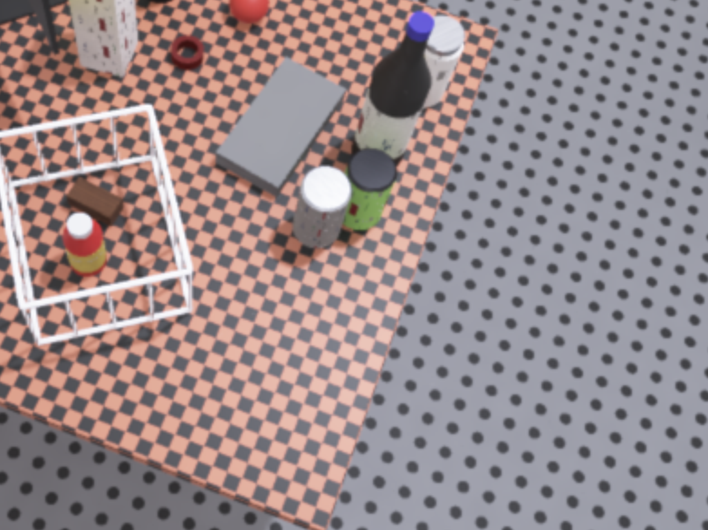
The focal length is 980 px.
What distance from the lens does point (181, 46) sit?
1.437 m

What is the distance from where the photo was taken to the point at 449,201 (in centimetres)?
221.8

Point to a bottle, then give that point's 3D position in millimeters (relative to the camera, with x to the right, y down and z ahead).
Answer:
[84,245], at (-339, -25, 1202)

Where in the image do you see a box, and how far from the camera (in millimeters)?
[102, 8], 1267 millimeters

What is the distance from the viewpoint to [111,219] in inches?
51.06

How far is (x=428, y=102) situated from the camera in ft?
4.741

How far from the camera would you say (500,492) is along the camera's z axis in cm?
197.5

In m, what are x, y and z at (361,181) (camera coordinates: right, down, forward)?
(0.008, -0.107, 1.259)

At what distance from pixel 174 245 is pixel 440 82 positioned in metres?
0.443

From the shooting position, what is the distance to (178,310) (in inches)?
50.14

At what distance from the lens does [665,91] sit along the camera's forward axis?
2424 millimetres

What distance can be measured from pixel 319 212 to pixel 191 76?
13.49 inches

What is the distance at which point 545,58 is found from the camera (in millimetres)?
2412

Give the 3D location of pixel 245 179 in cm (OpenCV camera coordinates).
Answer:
(-15.4, -12.1, 137.3)

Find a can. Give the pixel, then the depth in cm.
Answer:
[321,207], 123.7 cm

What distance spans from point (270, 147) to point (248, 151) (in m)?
0.031
